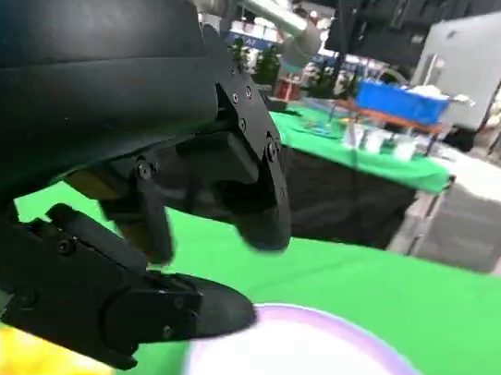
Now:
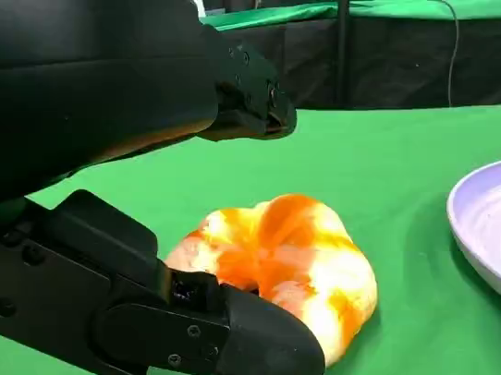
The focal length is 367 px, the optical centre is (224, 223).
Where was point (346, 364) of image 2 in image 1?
out of view
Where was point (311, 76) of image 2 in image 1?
[172, 153]
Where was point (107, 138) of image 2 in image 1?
on the gripper
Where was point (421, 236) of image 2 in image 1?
[175, 361]
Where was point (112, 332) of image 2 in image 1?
on the gripper
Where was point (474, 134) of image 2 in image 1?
[258, 261]
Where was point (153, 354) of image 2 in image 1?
on the gripper
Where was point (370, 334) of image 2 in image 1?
out of view
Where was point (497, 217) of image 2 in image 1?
[232, 350]
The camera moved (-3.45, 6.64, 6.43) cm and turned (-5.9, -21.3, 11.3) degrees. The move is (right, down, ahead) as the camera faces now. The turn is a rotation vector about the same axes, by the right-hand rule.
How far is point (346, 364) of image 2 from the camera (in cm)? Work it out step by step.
In image 1: out of view, so can't triangulate
Depth ≈ 15.6 cm
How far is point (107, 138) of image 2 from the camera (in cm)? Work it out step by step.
In image 1: it moves with the camera, so can't triangulate
Depth ≈ 6.7 cm
